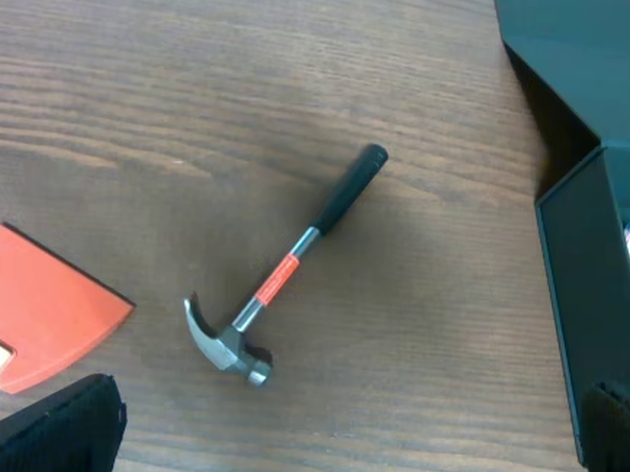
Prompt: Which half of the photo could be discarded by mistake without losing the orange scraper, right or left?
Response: right

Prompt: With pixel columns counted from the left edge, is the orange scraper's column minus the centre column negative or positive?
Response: negative

